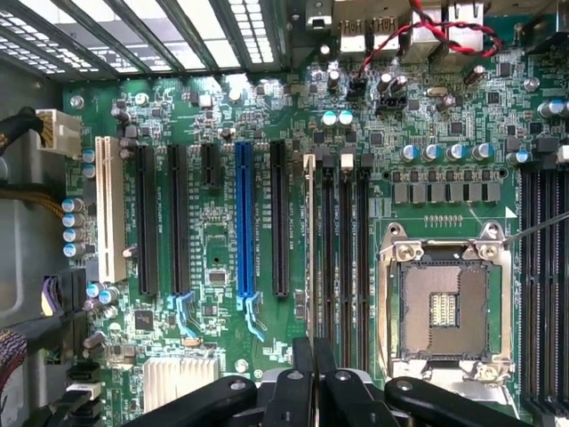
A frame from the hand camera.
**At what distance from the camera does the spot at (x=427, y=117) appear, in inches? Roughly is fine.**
about 8 inches

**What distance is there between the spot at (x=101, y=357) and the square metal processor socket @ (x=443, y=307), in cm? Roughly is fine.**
about 21 centimetres

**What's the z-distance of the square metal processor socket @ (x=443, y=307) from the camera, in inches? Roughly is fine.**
about 8 inches

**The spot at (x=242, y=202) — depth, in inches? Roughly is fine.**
about 8 inches

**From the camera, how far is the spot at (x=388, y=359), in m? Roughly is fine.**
about 0.21 metres

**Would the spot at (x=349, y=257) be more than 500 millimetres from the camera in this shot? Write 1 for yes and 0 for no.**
0

